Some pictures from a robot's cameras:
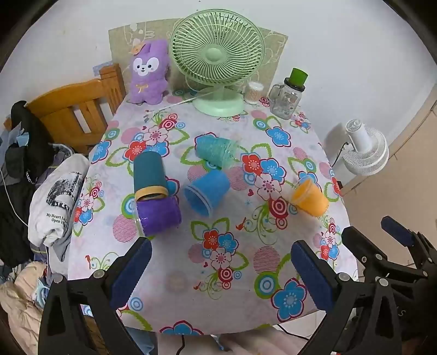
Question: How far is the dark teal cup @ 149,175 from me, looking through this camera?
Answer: 29.8 centimetres.

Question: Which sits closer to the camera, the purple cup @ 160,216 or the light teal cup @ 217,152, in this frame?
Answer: The purple cup.

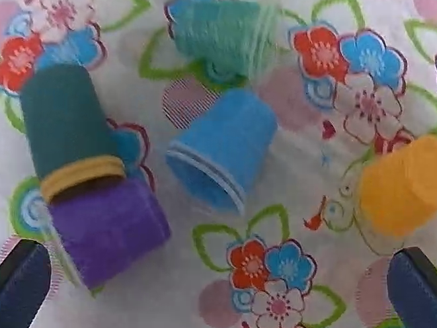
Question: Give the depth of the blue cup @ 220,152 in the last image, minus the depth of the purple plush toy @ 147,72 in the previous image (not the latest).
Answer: -11.5 centimetres.

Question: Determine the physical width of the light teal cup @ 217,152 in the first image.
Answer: 6.5 centimetres.

